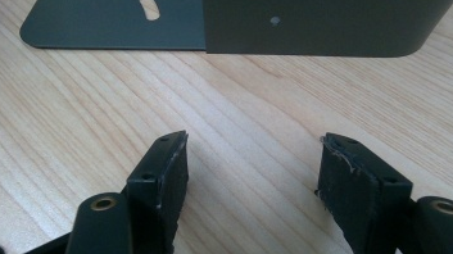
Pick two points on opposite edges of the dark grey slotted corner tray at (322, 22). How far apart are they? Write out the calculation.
Physical span ≈ 21.0 cm
Opposite edges: (25, 22), (436, 22)
Span in pixels = 436 - 25 = 411 px
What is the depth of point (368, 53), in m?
0.140
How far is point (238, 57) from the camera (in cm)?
14.3
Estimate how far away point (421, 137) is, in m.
0.119
